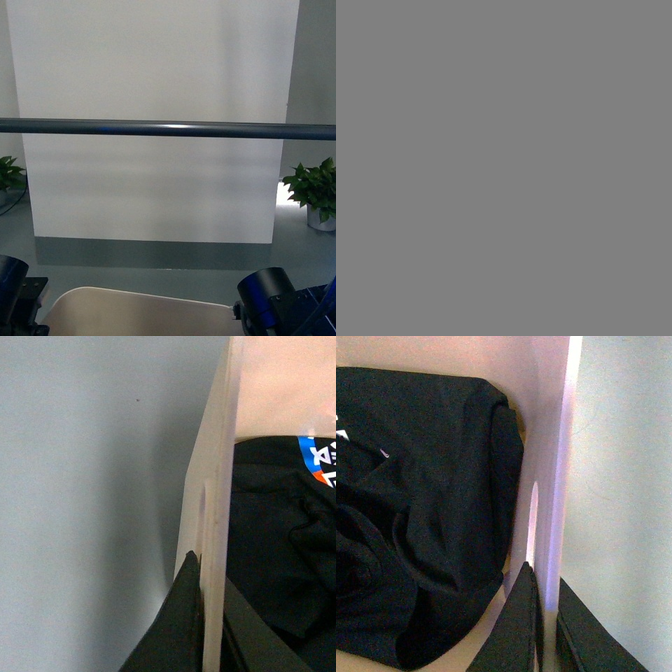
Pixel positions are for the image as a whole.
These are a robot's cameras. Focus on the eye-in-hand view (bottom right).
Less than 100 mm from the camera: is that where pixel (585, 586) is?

no

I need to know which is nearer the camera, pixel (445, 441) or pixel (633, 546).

pixel (445, 441)

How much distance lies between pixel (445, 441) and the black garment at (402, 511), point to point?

77 mm

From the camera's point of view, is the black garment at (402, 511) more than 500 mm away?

no

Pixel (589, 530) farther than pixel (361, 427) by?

99 mm

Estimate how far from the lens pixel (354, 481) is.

245 mm

